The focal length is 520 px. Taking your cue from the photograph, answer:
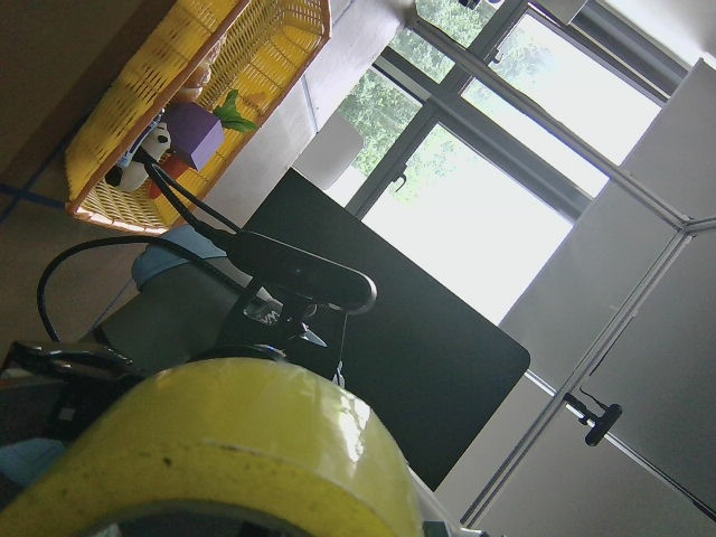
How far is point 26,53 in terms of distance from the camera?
427mm

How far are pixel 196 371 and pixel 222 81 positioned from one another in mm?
688

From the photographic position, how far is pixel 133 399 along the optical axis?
0.122 meters

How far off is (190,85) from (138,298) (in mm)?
286

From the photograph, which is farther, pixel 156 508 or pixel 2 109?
pixel 2 109

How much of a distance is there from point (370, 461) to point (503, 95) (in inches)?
53.97

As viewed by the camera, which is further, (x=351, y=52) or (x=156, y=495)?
(x=351, y=52)

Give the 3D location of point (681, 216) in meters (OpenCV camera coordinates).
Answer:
(0.820, -0.140, 1.317)

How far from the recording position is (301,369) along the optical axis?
0.479ft

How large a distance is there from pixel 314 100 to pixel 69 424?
3.558 ft

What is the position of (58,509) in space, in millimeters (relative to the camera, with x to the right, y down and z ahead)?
(-62, 49, 107)

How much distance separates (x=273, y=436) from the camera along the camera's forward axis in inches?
4.38

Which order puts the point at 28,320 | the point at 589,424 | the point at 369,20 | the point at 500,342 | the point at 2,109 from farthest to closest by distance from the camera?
the point at 500,342 > the point at 589,424 > the point at 369,20 > the point at 28,320 > the point at 2,109

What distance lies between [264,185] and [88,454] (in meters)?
1.212

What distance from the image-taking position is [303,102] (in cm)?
112.1

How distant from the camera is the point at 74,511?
0.347 feet

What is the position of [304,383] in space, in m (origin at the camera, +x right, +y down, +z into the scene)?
(-0.014, 0.030, 0.139)

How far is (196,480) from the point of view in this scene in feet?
0.337

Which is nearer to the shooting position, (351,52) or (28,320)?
(28,320)

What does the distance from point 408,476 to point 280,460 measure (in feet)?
0.157

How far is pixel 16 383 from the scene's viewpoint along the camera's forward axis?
0.592 feet

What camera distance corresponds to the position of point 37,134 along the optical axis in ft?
1.645

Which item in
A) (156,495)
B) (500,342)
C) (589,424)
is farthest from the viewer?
(500,342)
